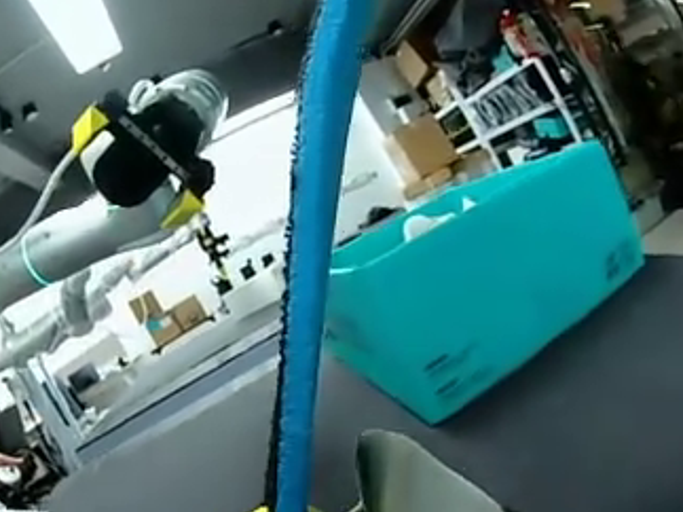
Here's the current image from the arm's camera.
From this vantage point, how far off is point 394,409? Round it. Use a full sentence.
The depth of point 394,409 is 39 cm.
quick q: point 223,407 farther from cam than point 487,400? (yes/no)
yes
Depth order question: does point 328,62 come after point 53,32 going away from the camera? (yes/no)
no
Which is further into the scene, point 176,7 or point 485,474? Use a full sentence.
In terms of distance to the camera, between point 176,7 and point 485,474 the larger belongs to point 176,7.
